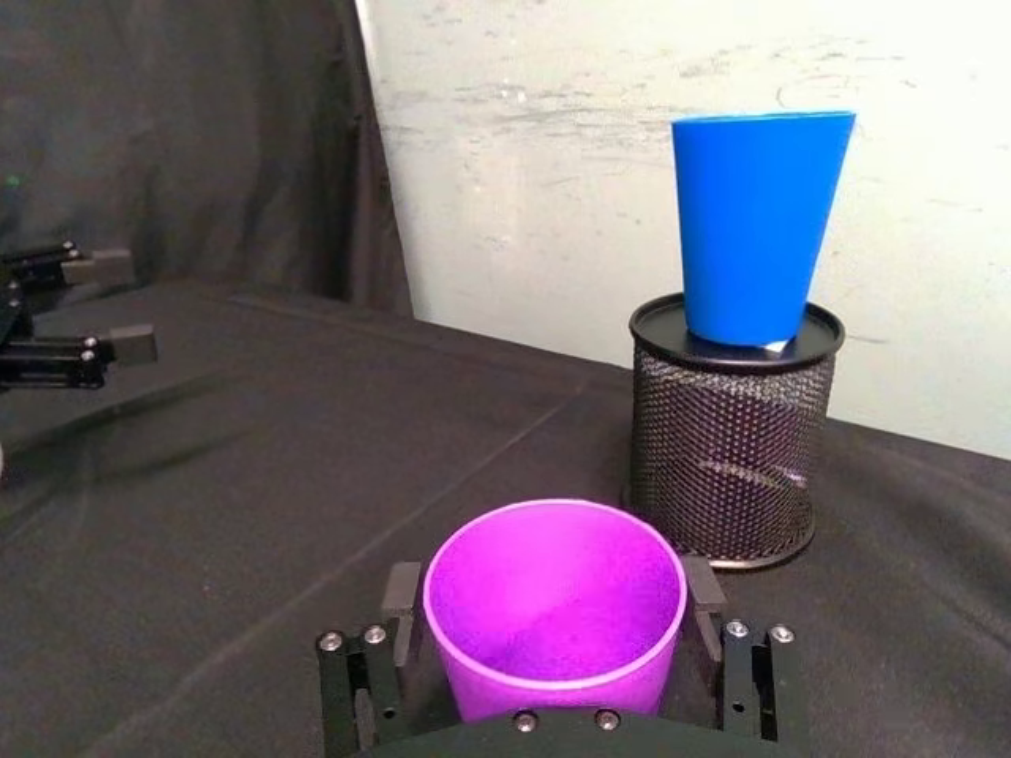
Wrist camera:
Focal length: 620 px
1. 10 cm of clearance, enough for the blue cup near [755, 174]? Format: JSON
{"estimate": true}
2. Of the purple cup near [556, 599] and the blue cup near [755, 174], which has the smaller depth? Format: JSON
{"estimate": "purple cup"}
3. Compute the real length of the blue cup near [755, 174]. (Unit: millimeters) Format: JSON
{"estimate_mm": 83}
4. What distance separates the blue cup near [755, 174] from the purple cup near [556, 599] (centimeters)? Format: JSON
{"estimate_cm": 15.1}
